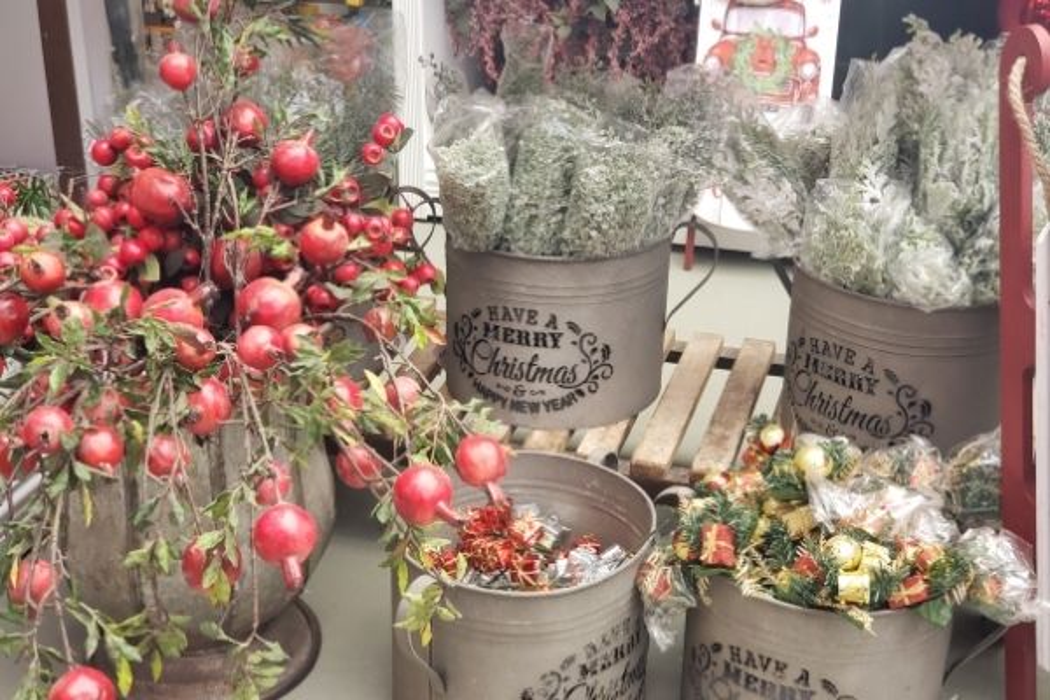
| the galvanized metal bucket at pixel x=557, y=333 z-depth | 1.9 meters |
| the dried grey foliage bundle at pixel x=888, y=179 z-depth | 1.9 meters |
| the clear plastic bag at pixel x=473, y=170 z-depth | 1.8 meters |
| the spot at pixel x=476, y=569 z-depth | 1.7 meters |
